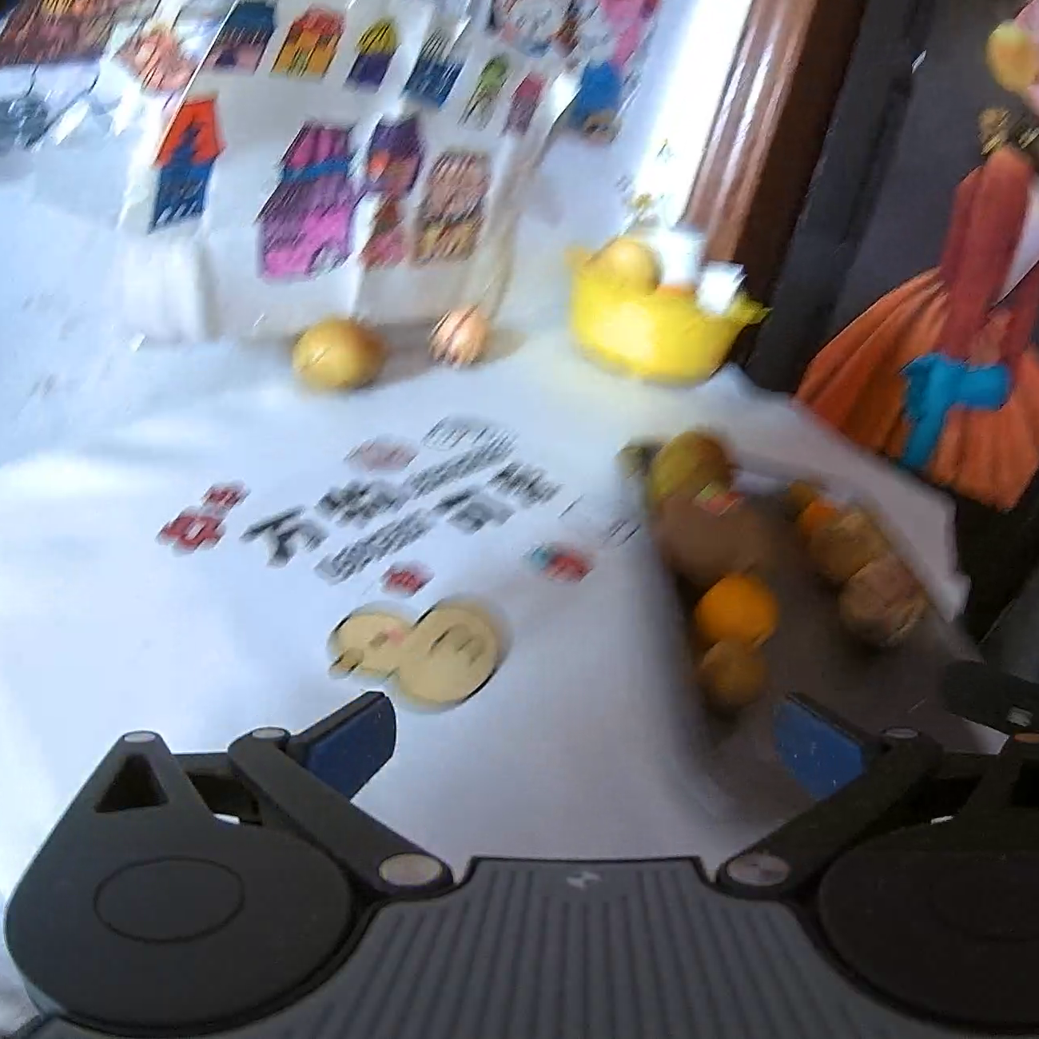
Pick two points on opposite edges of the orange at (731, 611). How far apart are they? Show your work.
Physical size ≈ 3.8 cm
Edge pixels: (695, 611), (777, 611)
Size in the image = 777 - 695 = 82 px
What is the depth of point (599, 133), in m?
0.512
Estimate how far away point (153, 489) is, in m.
0.240
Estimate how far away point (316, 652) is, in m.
0.202
